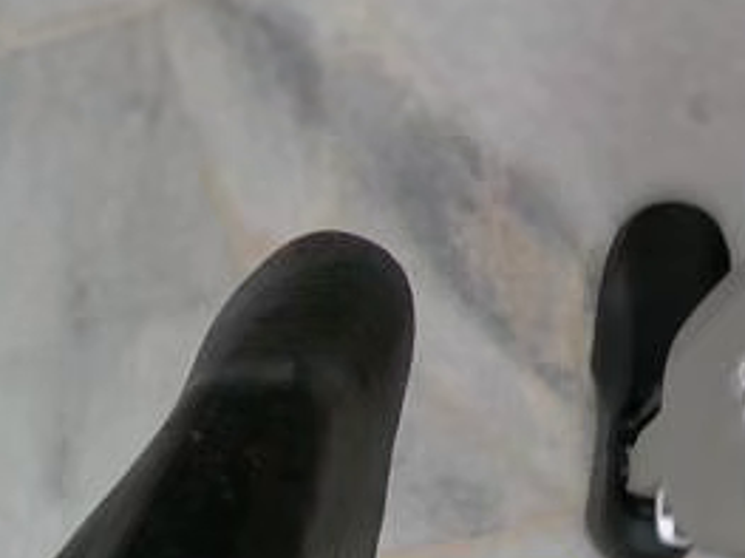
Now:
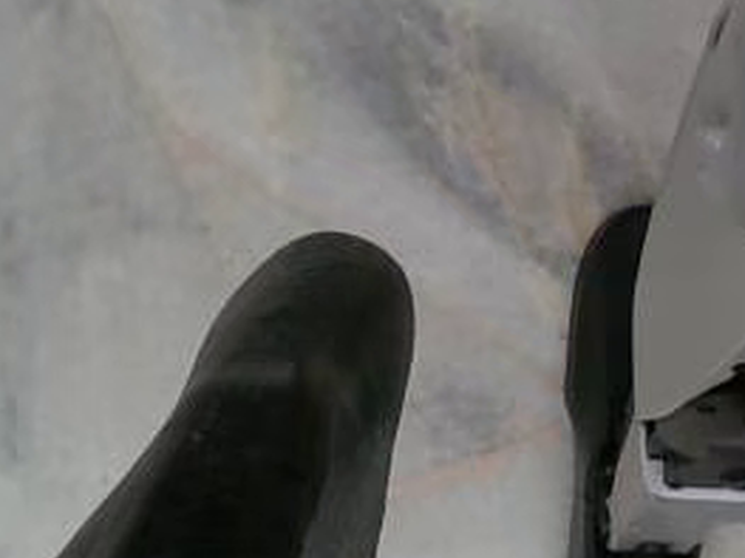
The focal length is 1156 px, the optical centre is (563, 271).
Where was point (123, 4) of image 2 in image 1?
[207, 113]
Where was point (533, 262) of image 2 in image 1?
[534, 375]
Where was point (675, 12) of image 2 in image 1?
[678, 174]
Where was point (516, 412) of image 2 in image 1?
[504, 503]
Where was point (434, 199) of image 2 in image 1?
[454, 311]
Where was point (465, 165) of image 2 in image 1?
[484, 284]
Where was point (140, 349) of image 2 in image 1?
hidden
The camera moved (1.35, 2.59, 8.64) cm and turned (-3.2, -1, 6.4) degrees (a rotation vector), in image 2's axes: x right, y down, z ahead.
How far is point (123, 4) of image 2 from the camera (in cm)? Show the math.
Match in image 1: (207, 113)
Lens distortion: small
With the camera's turn undone = (207, 113) rotated by (3.2, 1, -6.4) degrees = (207, 88)
Shift in x = 207 - 123 = 84 px
Pixels from centre = 207 - 563 = -356 px
Depth = (focal length * move right - pixels from centre * move ahead) / shift = (1156 * 1.35 - (-356) * 8.64) / 84 = (1560.6 - (-3075.84)) / 84 = 4636.44 / 84 = 55.2 cm
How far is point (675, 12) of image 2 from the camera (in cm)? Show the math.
Match in image 1: (678, 174)
Lens distortion: small
With the camera's turn undone = (678, 174) rotated by (3.2, 1, -6.4) degrees = (684, 95)
Shift in y = 95 - 12 = 83 px
Pixels from centre = 95 - 271 = -176 px
Depth = (focal length * move down - pixels from centre * move ahead) / shift = (1156 * 2.59 - (-176) * 8.64) / 83 = (2994.04 - (-1520.64)) / 83 = 4514.68 / 83 = 54.4 cm
